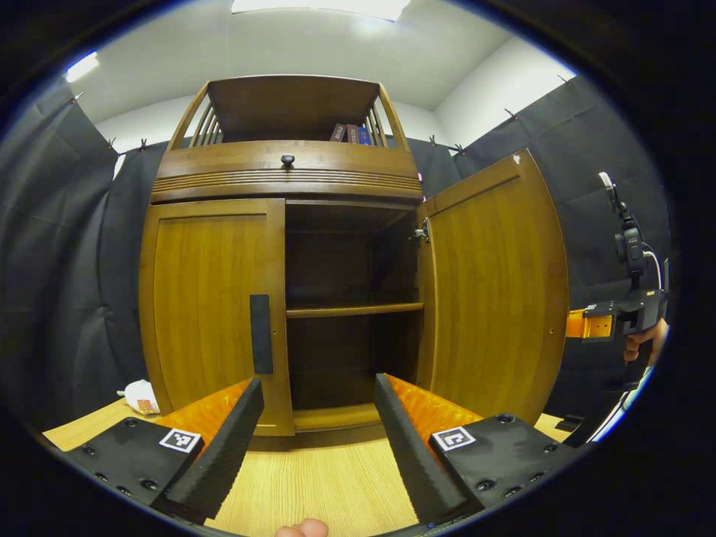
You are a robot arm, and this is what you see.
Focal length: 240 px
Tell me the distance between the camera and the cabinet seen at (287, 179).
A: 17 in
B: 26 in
A
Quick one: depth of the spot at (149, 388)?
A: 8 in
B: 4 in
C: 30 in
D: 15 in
D
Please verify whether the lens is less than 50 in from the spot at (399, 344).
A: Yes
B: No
A
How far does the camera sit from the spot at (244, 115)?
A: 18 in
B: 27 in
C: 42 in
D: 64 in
B
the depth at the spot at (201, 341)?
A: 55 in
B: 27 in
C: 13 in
C
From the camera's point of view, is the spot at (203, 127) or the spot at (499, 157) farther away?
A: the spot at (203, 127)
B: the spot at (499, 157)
B
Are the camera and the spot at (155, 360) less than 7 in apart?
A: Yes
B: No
B
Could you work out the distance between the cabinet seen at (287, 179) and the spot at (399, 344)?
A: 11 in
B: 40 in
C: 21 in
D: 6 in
C
